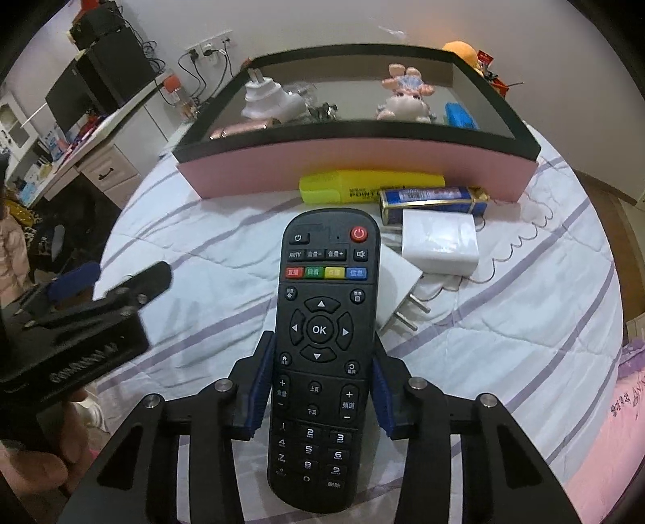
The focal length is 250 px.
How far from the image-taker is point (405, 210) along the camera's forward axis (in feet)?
0.476

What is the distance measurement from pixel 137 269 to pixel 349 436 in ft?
0.701

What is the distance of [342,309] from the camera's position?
0.098 meters

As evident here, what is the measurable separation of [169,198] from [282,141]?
146 millimetres

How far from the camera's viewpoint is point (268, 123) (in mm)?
160

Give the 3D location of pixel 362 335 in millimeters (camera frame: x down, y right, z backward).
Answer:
(23, 17, -94)

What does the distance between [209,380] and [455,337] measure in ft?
0.487

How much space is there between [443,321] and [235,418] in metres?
0.117

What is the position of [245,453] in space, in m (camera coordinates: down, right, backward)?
(0.101, -0.042, -0.112)

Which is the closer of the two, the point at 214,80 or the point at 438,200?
the point at 438,200

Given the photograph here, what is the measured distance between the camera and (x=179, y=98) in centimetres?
75.4

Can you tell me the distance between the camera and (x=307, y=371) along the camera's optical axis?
0.316ft

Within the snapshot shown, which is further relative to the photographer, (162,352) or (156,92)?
(156,92)

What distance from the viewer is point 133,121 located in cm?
63.4

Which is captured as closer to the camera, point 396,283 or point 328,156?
point 396,283

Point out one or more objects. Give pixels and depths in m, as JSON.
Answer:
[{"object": "remote control", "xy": [319, 347], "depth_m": 0.097}, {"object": "bed", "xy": [504, 343], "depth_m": 0.113}, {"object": "pink box", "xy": [363, 165], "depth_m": 0.157}, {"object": "pig figurine", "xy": [403, 101], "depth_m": 0.163}, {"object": "white adapter", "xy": [270, 99], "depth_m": 0.192}, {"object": "yellow highlighter", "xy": [363, 188], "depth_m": 0.159}]

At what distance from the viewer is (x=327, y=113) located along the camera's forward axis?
0.662ft

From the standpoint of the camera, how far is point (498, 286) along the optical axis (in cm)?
12.8
